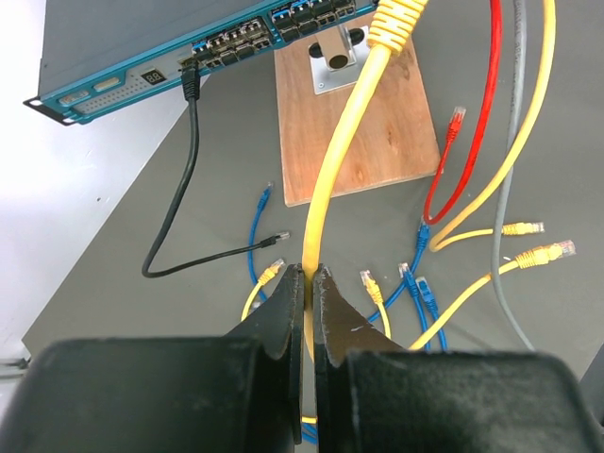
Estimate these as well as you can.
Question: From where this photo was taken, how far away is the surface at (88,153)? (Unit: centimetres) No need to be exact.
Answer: Maybe 58 centimetres.

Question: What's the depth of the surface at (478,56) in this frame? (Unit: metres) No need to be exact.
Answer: Maybe 0.51 metres.

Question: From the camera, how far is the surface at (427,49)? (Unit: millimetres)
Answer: That's 544 millimetres.

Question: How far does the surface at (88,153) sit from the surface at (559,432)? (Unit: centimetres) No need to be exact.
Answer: 68 centimetres

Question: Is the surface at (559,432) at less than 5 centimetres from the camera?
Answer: yes

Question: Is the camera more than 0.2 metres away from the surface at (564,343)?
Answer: yes

